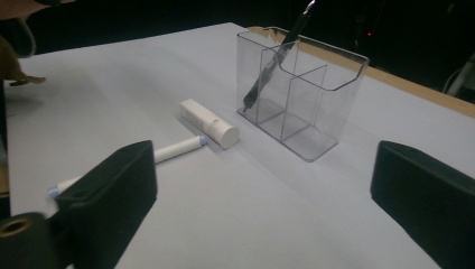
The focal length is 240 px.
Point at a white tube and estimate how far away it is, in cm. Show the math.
Location: (216, 128)
Endpoints: (202, 130), (214, 115)
Size in pixels = √((214 − 202)² + (130 − 115)²) = 19 px
Physical size ≈ 2.2 cm
Depth = focal length × physical size / size in pixels = 240 × 2.2 / 19 = 27.8 cm
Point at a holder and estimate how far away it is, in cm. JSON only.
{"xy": [299, 111], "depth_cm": 23.7}
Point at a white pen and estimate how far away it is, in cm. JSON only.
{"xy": [193, 142], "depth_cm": 26.2}
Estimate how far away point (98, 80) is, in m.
0.385
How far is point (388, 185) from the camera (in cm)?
8.0
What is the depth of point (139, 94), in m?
0.356
